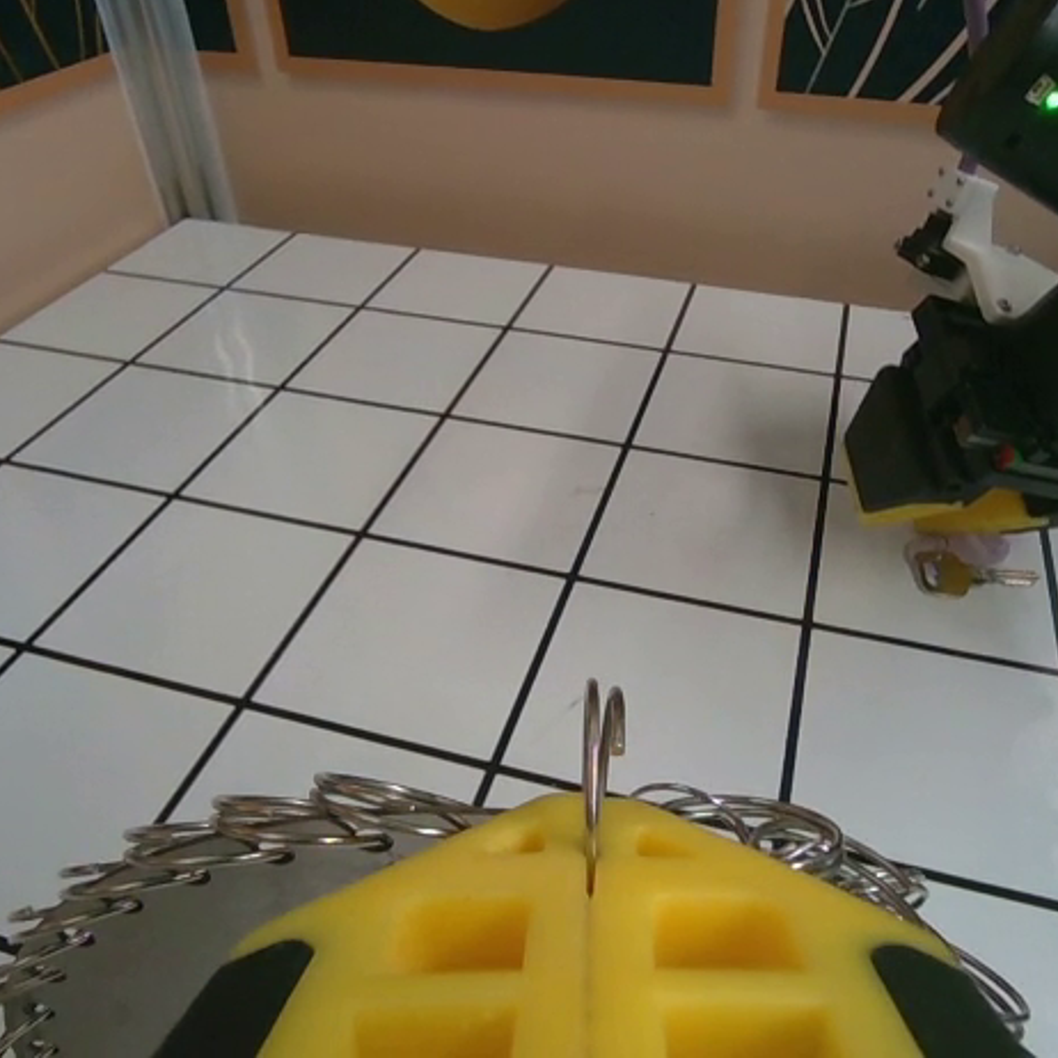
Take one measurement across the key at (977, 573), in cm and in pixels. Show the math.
Physical size ≈ 5.3 cm
Edges: (914, 573), (1036, 573)
Size in the image = 1036 - 914 = 122 px
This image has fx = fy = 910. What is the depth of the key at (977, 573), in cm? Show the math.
Distance from the camera = focal length · physical size / size in the image = 910 · 5.3 / 122 = 39.5 cm
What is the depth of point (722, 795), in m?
0.306
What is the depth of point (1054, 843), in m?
0.295
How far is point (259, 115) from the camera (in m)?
0.686
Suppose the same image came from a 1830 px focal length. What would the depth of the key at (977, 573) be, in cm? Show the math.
Distance from the camera = focal length · physical size / size in the image = 1830 · 5.3 / 122 = 79.5 cm
